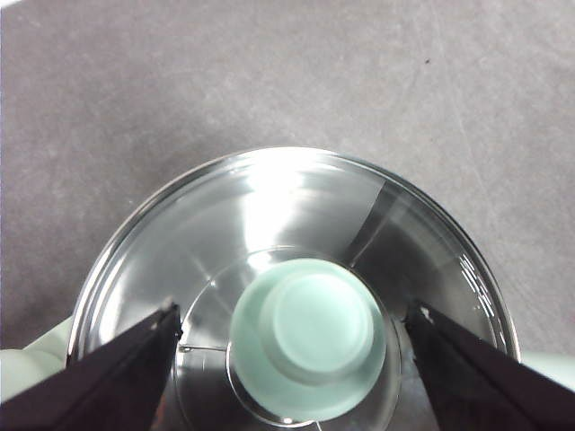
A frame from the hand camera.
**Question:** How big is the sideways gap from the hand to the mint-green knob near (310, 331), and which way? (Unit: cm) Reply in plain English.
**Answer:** Maybe 0.3 cm right.

